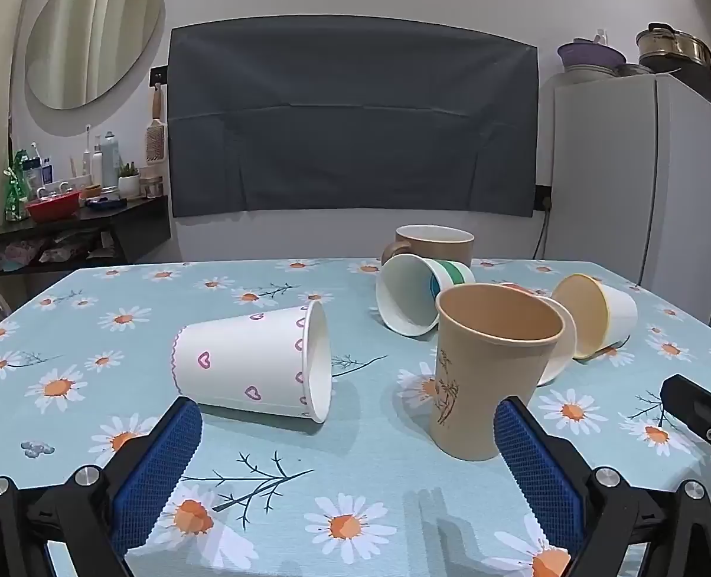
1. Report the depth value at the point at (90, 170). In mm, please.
It's roughly 870 millimeters from the lens.
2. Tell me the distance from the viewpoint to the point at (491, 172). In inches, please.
Around 41.5 inches.
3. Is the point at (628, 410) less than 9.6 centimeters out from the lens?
no
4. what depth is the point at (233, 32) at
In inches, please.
Somewhere near 32.6 inches.
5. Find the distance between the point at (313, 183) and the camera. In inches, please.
Depth: 39.6 inches.
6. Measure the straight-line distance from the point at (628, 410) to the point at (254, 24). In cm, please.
approx 117.4 centimeters
